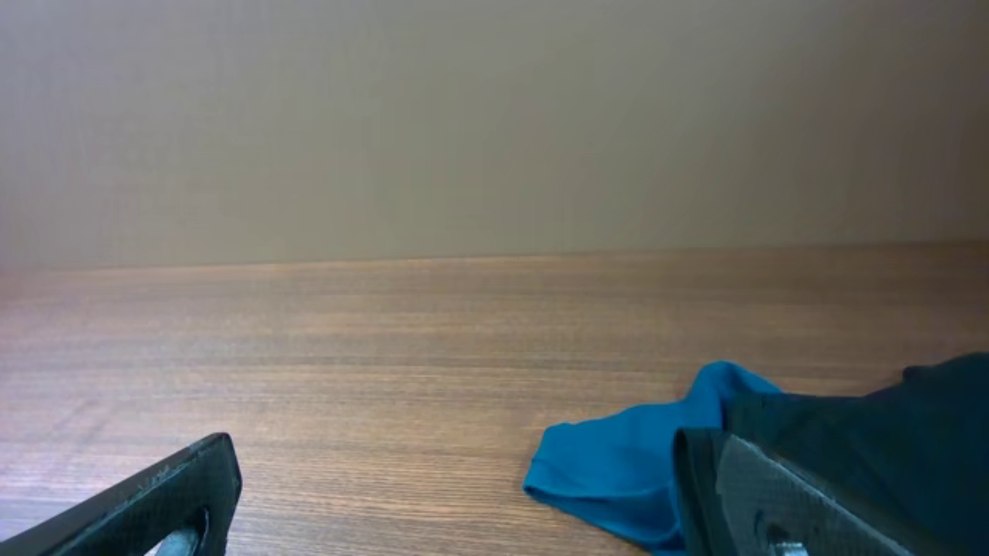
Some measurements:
Prompt: If the cloth located at x=890, y=442 were slid straight up to the top edge of the photo, would it still be in the left half?
(1) yes
(2) no
Response: 2

Prompt: Should the camera pan right to bring the cloth located at x=890, y=442 to the centre of the shot?
(1) yes
(2) no
Response: 1

